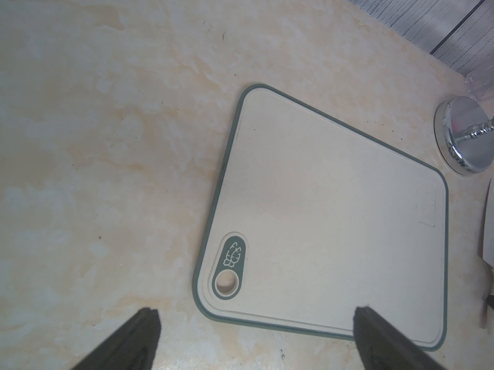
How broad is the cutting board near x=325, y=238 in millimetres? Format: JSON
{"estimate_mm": 281}
